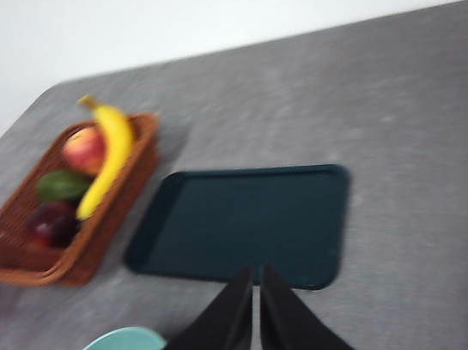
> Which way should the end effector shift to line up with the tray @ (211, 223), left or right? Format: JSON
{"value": "left"}
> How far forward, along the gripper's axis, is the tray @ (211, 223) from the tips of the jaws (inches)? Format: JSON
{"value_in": 12.5}
